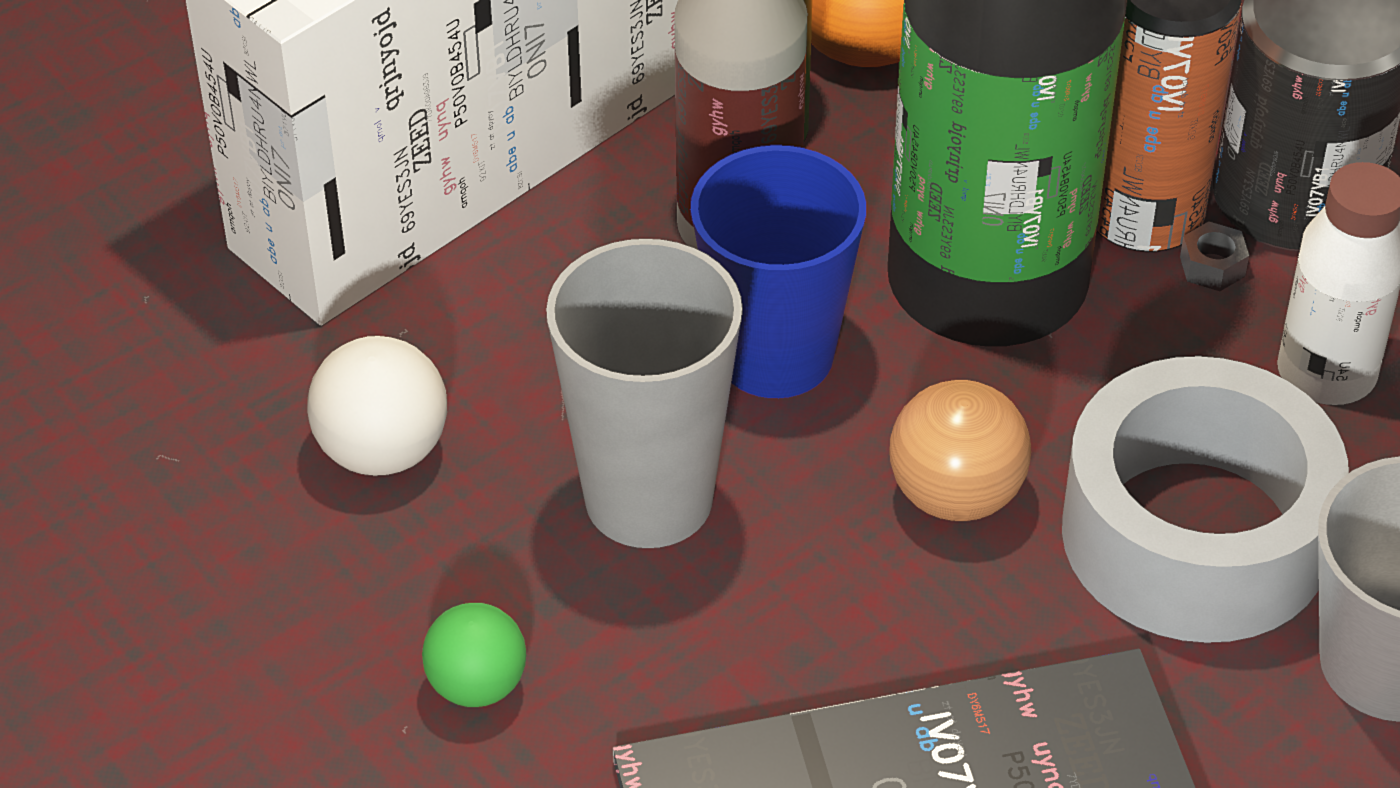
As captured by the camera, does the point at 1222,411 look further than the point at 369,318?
No

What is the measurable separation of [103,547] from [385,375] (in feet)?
0.443

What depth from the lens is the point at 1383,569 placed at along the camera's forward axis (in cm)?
120.0

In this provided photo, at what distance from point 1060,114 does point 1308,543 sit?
0.636 ft

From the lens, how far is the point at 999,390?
1294mm

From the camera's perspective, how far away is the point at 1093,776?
115.2cm

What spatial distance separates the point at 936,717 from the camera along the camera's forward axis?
1.170 metres

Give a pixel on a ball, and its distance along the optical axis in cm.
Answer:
[474,654], 115.9 cm

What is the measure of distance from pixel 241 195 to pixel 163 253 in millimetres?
62

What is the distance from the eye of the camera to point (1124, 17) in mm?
1214

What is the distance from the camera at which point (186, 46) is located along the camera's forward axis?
1437 mm

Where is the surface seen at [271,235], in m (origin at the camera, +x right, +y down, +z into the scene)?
(-0.182, -0.067, 1.306)

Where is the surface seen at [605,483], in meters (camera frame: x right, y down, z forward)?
(-0.037, 0.035, 1.209)

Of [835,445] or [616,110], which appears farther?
[616,110]

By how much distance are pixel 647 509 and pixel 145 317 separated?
255mm

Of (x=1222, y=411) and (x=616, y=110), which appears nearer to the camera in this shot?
(x=1222, y=411)

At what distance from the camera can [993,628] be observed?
1211 millimetres

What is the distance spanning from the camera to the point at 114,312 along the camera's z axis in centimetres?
132.5
